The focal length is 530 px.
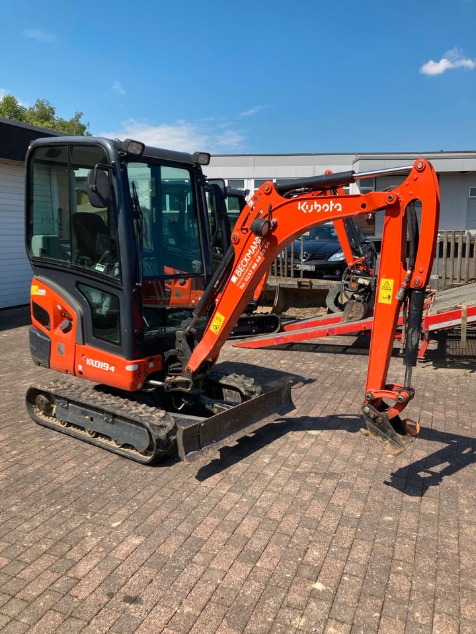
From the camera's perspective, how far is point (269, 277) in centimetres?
1215

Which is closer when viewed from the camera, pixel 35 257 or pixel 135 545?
pixel 135 545

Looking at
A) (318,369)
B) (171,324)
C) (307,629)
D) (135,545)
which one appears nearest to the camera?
(307,629)

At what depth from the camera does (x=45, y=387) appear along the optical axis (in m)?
5.64

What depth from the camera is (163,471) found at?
470 cm

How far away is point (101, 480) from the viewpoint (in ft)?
15.0

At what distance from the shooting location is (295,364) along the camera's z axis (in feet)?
27.6

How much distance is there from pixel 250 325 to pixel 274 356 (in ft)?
5.28

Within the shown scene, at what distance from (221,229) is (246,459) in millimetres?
6570

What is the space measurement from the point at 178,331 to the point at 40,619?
2.75 meters

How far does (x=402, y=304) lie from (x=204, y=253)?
231cm

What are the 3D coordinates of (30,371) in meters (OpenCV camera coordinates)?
(-3.15, 0.83, 7.98)

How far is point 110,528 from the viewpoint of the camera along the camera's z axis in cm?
386

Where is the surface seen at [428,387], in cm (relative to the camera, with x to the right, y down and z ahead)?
(255, 94, 707)

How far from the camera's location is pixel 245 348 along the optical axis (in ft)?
31.1

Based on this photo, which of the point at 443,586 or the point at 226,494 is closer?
the point at 443,586

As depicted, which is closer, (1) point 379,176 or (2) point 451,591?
(2) point 451,591

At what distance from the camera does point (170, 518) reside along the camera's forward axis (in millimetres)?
3971

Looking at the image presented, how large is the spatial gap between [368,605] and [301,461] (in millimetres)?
1861

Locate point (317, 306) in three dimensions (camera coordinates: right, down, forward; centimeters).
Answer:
(183, -23, 1208)

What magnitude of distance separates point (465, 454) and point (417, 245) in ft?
7.31

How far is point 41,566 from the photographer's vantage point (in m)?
3.45

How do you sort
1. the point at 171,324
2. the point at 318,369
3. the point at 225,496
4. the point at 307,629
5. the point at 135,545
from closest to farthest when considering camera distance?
the point at 307,629, the point at 135,545, the point at 225,496, the point at 171,324, the point at 318,369
